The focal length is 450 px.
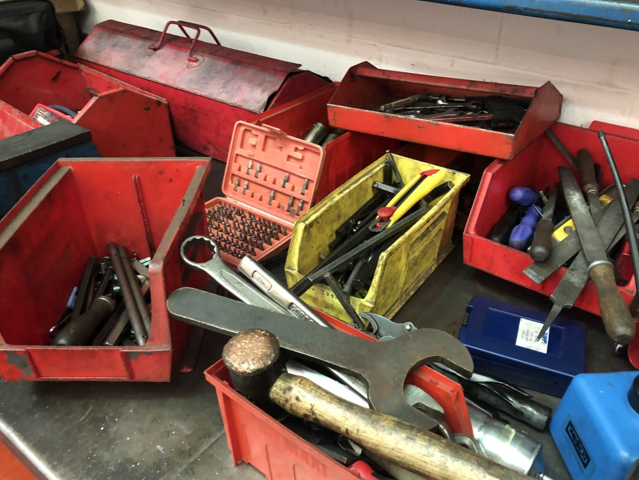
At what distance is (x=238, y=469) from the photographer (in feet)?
2.04

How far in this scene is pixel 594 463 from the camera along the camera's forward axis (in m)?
0.53

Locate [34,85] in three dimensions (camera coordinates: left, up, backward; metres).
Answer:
(0.89, 0.48, -1.41)

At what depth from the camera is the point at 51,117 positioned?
1.21m

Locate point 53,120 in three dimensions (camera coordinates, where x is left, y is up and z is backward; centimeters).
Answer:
(70, 31, -119)

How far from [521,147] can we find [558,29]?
292 millimetres

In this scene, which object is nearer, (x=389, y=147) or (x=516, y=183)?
(x=516, y=183)

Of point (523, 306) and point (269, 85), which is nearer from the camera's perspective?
point (523, 306)

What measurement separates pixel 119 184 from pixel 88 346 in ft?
1.13

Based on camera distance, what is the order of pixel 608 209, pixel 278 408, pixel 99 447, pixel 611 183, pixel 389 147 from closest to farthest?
1. pixel 278 408
2. pixel 99 447
3. pixel 608 209
4. pixel 611 183
5. pixel 389 147

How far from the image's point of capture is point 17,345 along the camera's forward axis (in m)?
0.65

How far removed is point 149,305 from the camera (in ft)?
2.68

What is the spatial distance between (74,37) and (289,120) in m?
1.38

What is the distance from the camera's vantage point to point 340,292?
76cm

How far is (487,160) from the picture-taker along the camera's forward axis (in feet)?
3.49

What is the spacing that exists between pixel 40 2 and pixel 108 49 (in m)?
0.26

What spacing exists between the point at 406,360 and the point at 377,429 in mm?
108

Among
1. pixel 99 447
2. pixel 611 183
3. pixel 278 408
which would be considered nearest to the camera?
pixel 278 408

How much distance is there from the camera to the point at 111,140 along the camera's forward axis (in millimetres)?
1229

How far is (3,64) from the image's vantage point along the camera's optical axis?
1410mm

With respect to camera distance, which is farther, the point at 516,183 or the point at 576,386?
the point at 516,183

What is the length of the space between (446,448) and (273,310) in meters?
0.30

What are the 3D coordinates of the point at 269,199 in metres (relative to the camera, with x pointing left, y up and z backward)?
(0.12, 0.09, -1.04)
